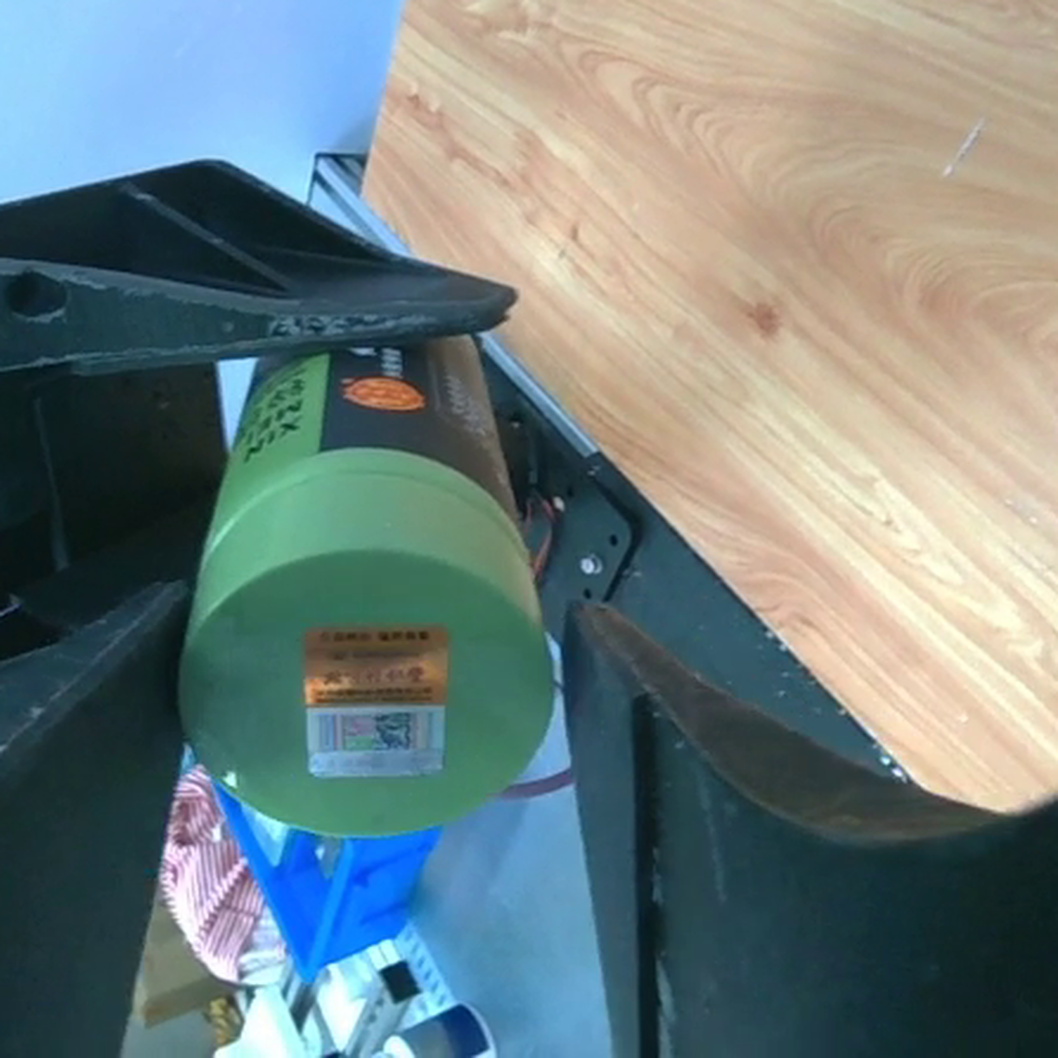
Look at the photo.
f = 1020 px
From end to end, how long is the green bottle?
7.8 centimeters
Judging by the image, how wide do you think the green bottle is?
4.4 centimeters
